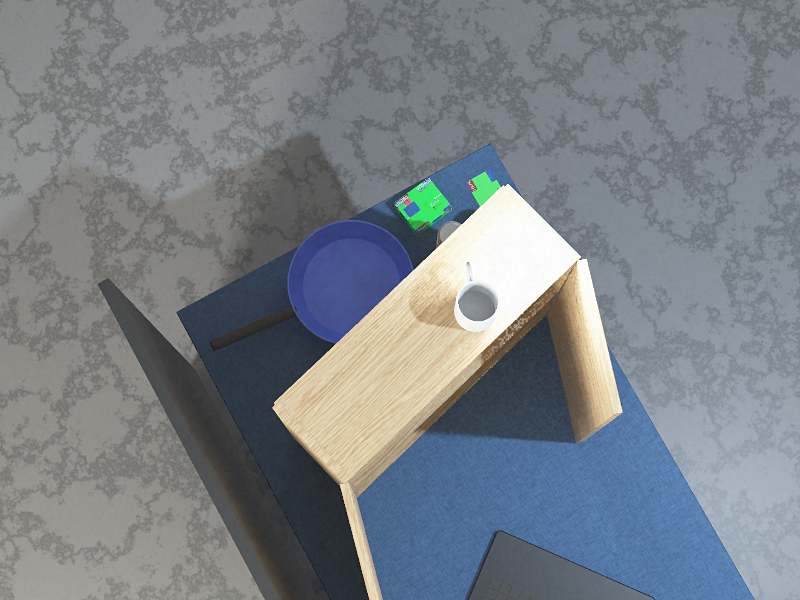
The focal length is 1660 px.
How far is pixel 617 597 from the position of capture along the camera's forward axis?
10.014ft

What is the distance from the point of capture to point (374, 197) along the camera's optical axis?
3955 millimetres

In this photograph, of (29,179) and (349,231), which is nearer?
(349,231)

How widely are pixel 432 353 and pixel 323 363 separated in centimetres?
17.0

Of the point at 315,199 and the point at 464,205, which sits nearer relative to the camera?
the point at 464,205

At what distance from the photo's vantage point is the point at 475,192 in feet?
10.47

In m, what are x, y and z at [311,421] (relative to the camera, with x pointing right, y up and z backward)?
(-0.137, -0.188, -2.562)

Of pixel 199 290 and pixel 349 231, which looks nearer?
pixel 349 231

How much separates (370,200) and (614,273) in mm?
604

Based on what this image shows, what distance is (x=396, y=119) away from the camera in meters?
3.99

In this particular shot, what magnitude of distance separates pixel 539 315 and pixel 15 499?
1.41m

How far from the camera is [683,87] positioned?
4002mm

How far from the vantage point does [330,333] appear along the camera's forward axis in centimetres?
312.7

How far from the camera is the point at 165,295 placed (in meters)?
3.91

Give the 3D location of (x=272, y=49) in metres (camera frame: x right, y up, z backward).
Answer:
(-0.308, 0.606, -4.016)

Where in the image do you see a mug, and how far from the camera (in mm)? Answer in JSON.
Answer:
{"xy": [476, 303], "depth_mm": 2590}

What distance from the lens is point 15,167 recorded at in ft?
13.01

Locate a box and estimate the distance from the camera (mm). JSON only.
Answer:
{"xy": [422, 206], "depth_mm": 3158}

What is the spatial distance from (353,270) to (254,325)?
0.729 feet
